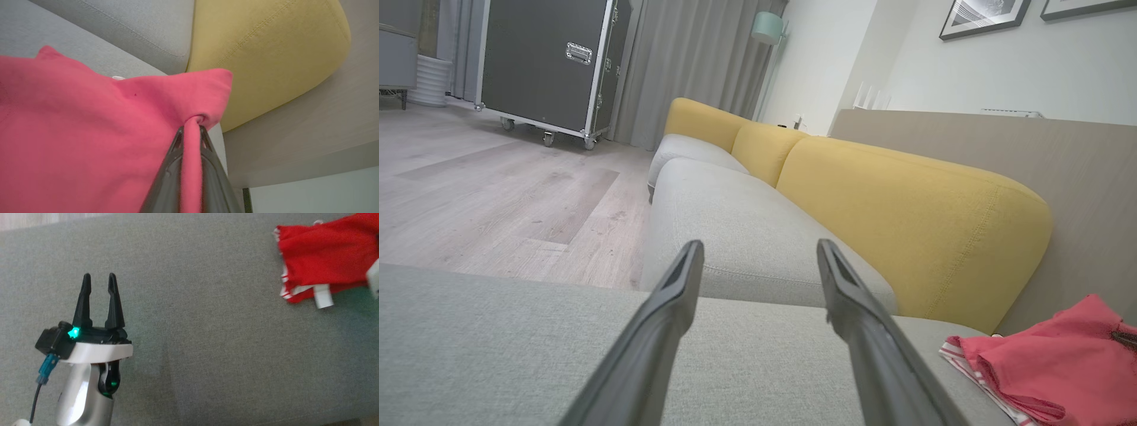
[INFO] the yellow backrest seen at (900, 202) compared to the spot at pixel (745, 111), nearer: the yellow backrest seen at (900, 202)
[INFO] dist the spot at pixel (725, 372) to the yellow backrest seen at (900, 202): 0.75 metres
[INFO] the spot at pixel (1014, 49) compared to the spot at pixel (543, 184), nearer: the spot at pixel (1014, 49)
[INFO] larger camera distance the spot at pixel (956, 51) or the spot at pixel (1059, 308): the spot at pixel (956, 51)
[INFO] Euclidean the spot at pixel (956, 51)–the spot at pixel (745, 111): 2.45 metres
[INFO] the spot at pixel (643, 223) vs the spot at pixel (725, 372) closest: the spot at pixel (725, 372)
